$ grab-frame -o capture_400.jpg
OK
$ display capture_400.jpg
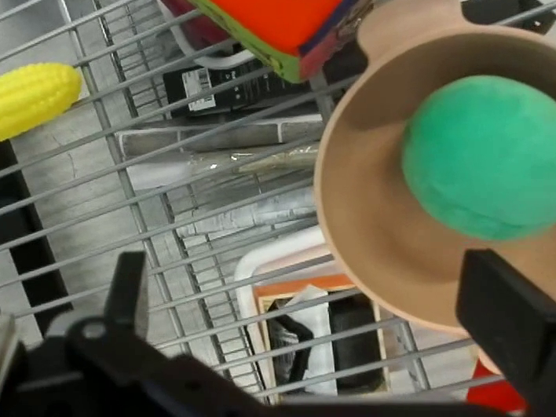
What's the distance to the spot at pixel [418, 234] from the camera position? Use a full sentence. By my estimate, the spot at pixel [418, 234] is 0.291 m from the camera.
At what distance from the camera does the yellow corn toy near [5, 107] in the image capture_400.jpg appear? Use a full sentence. From where the picture was taken, the yellow corn toy near [5, 107] in the image capture_400.jpg is about 0.276 m away.
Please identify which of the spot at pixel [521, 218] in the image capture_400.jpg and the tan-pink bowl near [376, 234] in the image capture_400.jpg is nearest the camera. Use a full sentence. Comparing the spot at pixel [521, 218] in the image capture_400.jpg with the tan-pink bowl near [376, 234] in the image capture_400.jpg, the nearer to the camera is the spot at pixel [521, 218] in the image capture_400.jpg.
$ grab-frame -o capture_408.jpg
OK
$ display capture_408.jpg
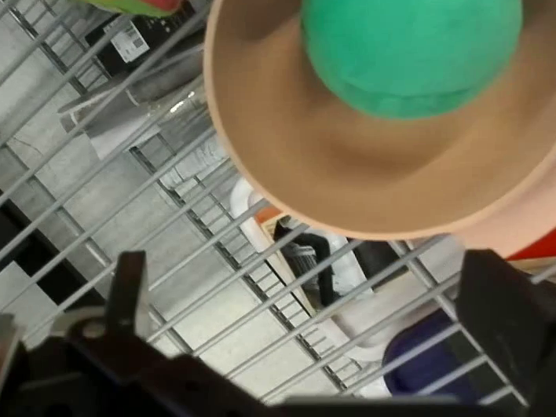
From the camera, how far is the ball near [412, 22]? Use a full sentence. The distance from the camera to the ball near [412, 22] comes out to 0.174 m.
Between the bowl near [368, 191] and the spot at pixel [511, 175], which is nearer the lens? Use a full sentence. The nearer to the camera, of the spot at pixel [511, 175] and the bowl near [368, 191], is the spot at pixel [511, 175].
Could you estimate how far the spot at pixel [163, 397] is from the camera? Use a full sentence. From where the picture was taken, the spot at pixel [163, 397] is about 0.088 m away.
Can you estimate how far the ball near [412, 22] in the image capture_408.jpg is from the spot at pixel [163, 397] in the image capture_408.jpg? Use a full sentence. Taking depth into account, the spot at pixel [163, 397] in the image capture_408.jpg and the ball near [412, 22] in the image capture_408.jpg are 0.133 m apart.
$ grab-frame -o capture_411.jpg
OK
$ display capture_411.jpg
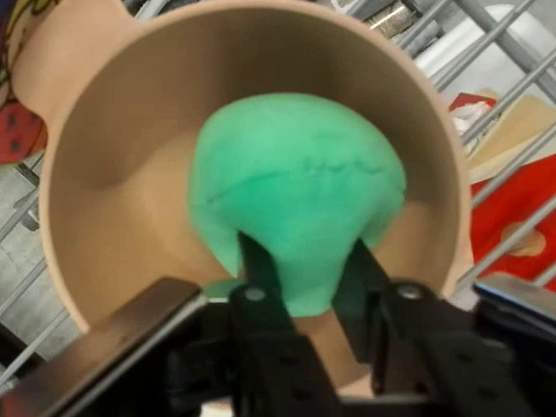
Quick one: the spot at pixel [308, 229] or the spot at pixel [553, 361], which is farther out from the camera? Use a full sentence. Comparing the spot at pixel [308, 229] and the spot at pixel [553, 361], the more distant object is the spot at pixel [308, 229].
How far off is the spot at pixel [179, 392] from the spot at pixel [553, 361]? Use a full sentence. As the crow flies, the spot at pixel [553, 361] to the spot at pixel [179, 392] is 0.069 m.
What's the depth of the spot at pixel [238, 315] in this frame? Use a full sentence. The spot at pixel [238, 315] appears at a camera distance of 0.118 m.
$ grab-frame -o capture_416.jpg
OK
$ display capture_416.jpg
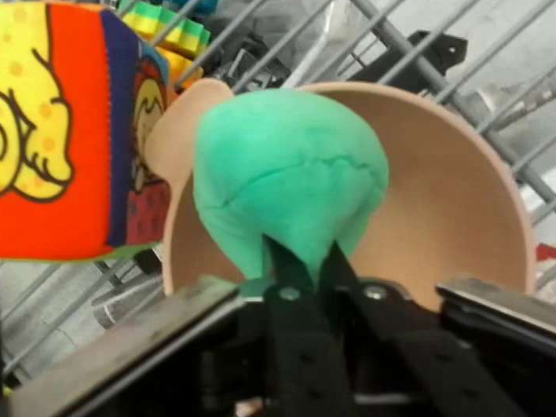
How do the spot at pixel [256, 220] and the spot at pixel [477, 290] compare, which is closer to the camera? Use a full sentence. Looking at the spot at pixel [256, 220] and the spot at pixel [477, 290], what sits nearer the lens is the spot at pixel [477, 290].
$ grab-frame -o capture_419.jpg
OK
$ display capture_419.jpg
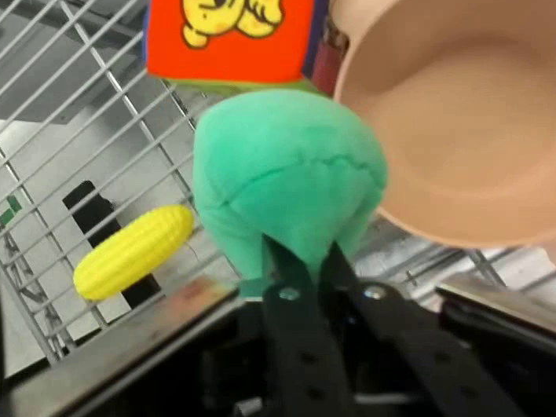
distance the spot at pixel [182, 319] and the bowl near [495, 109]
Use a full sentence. Between the spot at pixel [182, 319] and the bowl near [495, 109], the distance is 0.191 m.
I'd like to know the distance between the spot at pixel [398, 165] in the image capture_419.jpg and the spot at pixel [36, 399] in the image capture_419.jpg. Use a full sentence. The vector from the spot at pixel [398, 165] in the image capture_419.jpg to the spot at pixel [36, 399] in the image capture_419.jpg has a length of 0.205 m.
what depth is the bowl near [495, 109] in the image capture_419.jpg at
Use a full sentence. Measured from the camera, the bowl near [495, 109] in the image capture_419.jpg is 0.259 m away.
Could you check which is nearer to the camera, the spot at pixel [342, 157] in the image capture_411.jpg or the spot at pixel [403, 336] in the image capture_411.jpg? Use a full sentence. Of the spot at pixel [342, 157] in the image capture_411.jpg and the spot at pixel [403, 336] in the image capture_411.jpg, nearest the camera position is the spot at pixel [403, 336] in the image capture_411.jpg.
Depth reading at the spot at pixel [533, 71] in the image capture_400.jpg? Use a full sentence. Looking through the camera, the spot at pixel [533, 71] in the image capture_400.jpg is about 0.243 m away.
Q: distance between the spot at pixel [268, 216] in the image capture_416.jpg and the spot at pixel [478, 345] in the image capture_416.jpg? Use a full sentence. The actual distance between the spot at pixel [268, 216] in the image capture_416.jpg and the spot at pixel [478, 345] in the image capture_416.jpg is close to 0.059 m.
